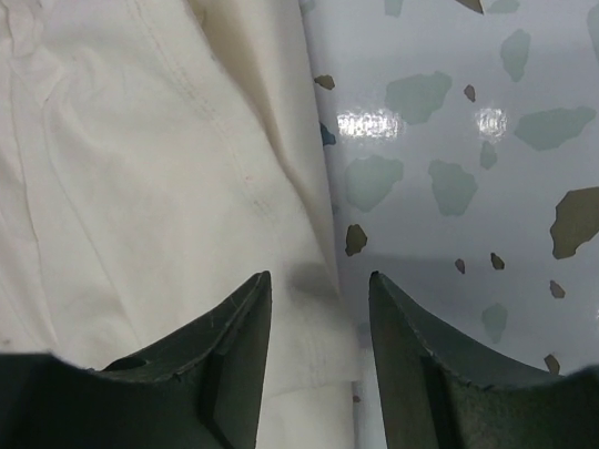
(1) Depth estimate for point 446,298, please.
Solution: 0.150 m.
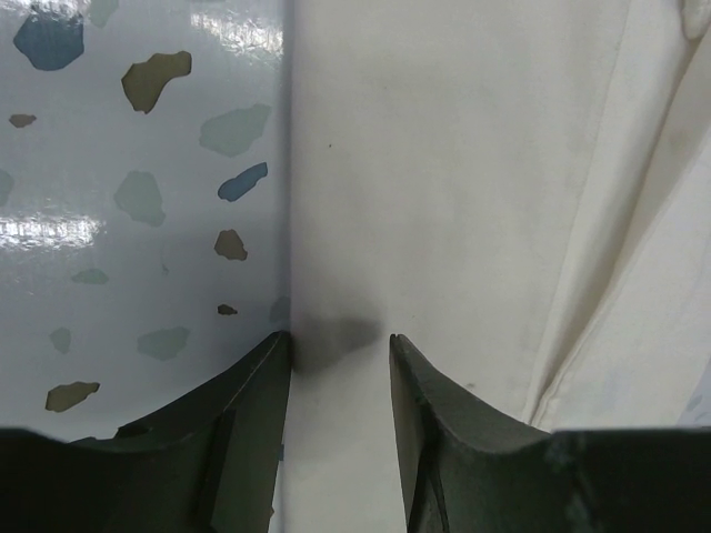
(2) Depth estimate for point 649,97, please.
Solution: 0.173 m.
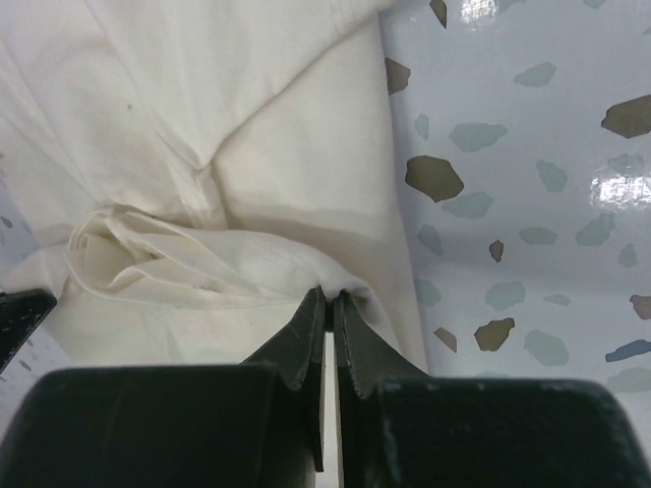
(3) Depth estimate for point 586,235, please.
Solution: 0.132 m.
